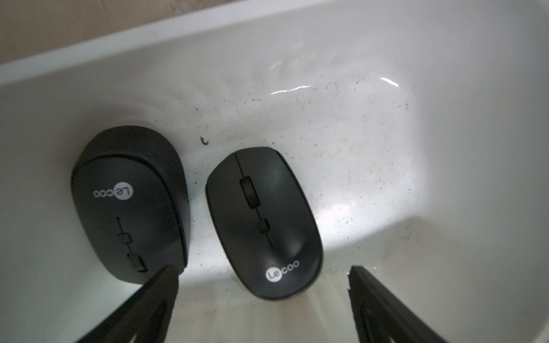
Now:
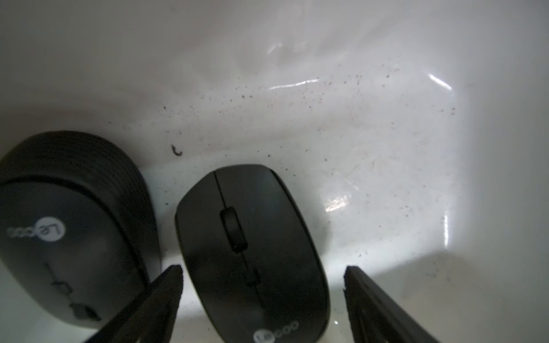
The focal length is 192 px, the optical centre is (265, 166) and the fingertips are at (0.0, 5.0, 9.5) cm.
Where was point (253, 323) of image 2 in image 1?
[265, 262]
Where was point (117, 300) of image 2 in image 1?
[162, 251]
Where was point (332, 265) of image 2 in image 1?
[325, 230]
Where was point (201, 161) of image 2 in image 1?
[222, 148]
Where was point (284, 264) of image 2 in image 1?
[286, 221]
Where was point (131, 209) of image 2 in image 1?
[175, 182]
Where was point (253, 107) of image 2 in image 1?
[261, 108]
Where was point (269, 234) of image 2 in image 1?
[275, 199]
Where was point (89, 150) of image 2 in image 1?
[147, 137]
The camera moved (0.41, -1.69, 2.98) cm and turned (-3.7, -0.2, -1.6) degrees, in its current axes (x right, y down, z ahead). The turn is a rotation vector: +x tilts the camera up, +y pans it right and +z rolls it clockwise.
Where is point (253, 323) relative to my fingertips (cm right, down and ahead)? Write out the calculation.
Match in image 1: (265, 262)
Lens distortion: small
Without the rotation = (265, 262) rotated by (3.7, 0.2, 1.6) degrees = (263, 247)
Shift in y = 247 − 323 = -76 px
Pixels from centre = 247 − 166 = 81 px
Depth = (focal length × move down − pixels from centre × move ahead) / shift = (192 × (-1.69) − 81 × 2.98) / (-76) = (-324.48 − 241.38) / (-76) = -565.86 / (-76) = 7.4 cm
Right of the camera ≈ -0.5 cm
Down from the camera ≈ 5.7 cm
Offset = (right, down, depth) − fingertips = (-0.5, 5.7, 7.4) − (0.0, 5.0, 9.5) = (-0.5, 0.7, -2.1) cm
Between the fingers? yes
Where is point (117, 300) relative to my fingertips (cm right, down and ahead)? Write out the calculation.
Match in image 1: (162, 251)
Lens distortion: small
Without the rotation = (162, 251) rotated by (3.7, 0.2, 1.6) degrees = (163, 234)
Shift in y = 234 − 300 = -66 px
Pixels from centre = 234 − 166 = 68 px
Depth = (focal length × move down − pixels from centre × move ahead) / shift = (192 × (-1.69) − 68 × 2.98) / (-66) = (-324.48 − 202.64) / (-66) = -527.12 / (-66) = 8.0 cm
Right of the camera ≈ -6.2 cm
Down from the camera ≈ 5.2 cm
Offset = (right, down, depth) − fingertips = (-6.2, 5.2, 8.0) − (0.0, 5.0, 9.5) = (-6.2, 0.2, -1.5) cm
Between the fingers? no
